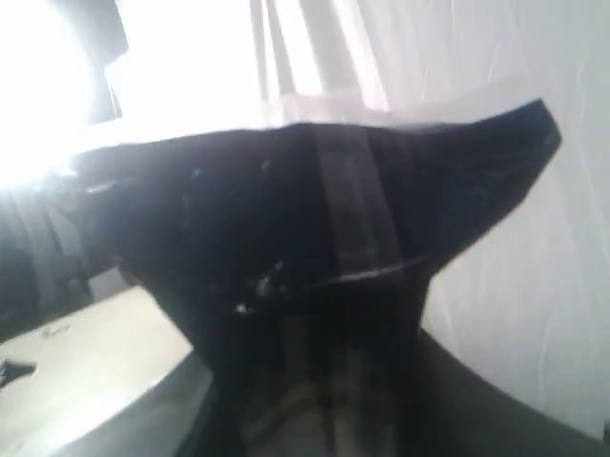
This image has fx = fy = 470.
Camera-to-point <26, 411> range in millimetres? Approx. 1334mm
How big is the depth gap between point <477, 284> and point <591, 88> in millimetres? Approx. 174mm
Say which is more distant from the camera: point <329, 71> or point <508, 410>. Point <329, 71>
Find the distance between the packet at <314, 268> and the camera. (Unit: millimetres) Approx. 90mm
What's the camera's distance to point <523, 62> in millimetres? Approx. 605mm
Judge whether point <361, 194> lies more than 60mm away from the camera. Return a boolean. True
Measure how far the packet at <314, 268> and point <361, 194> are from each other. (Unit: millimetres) Approx. 17mm
